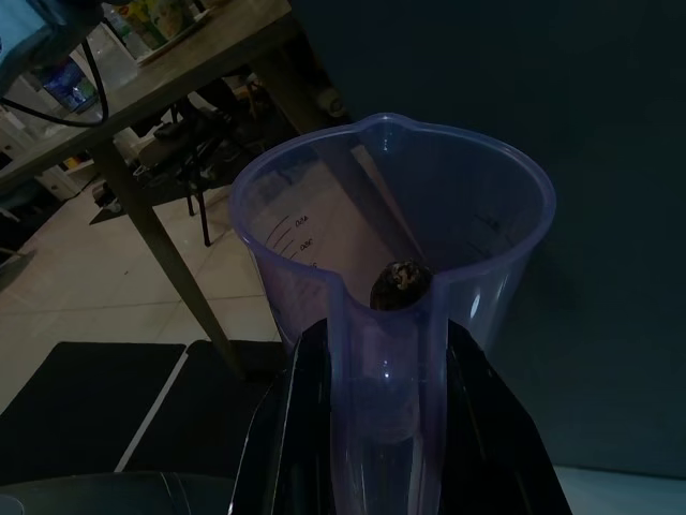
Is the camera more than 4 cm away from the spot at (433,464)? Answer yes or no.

yes

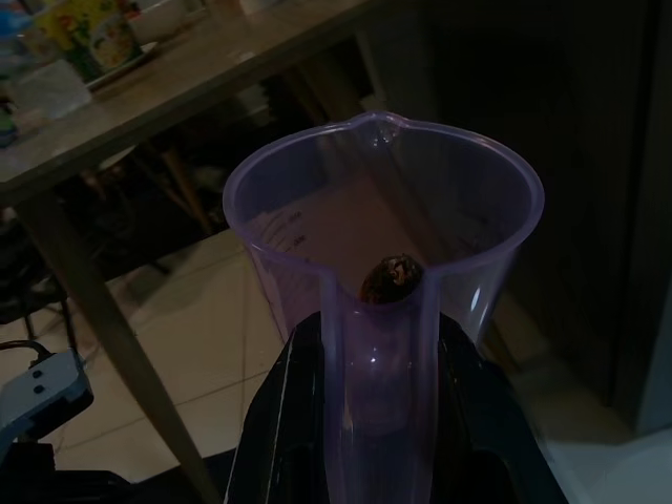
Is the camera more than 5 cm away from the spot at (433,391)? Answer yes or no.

yes

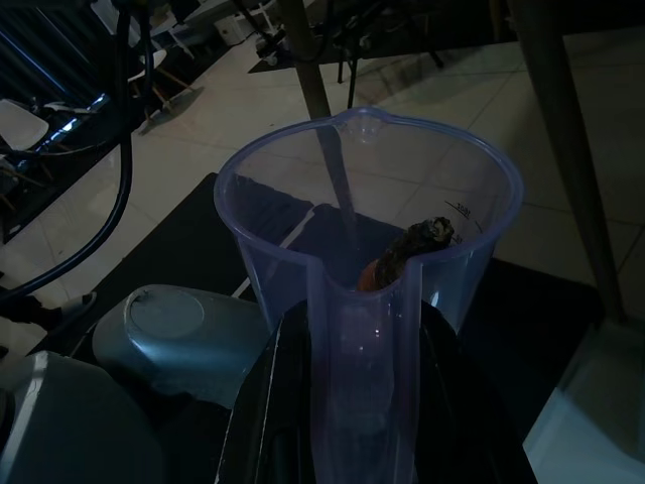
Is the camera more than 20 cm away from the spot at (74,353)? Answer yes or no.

yes

